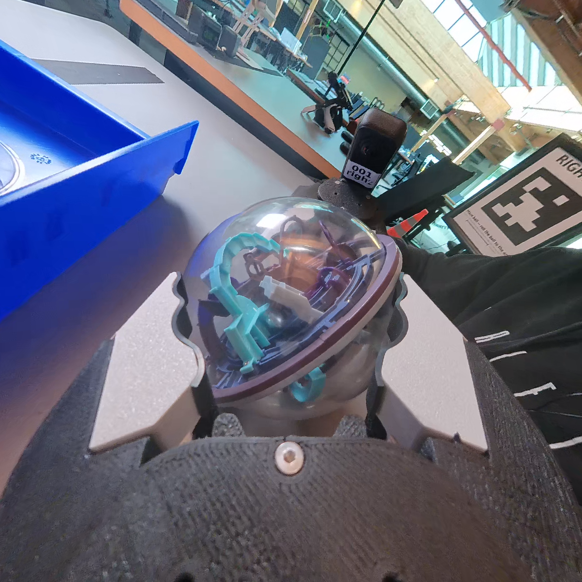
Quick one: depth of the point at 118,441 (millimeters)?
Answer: Roughly 56 mm.
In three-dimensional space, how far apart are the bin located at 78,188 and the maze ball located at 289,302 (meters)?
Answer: I get 0.137 m.
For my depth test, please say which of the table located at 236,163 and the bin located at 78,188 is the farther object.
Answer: The table is more distant.
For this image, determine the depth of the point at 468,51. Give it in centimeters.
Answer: About 481.3 cm.
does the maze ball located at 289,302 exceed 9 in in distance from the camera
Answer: No
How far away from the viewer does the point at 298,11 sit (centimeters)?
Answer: Depth: 488.5 cm.
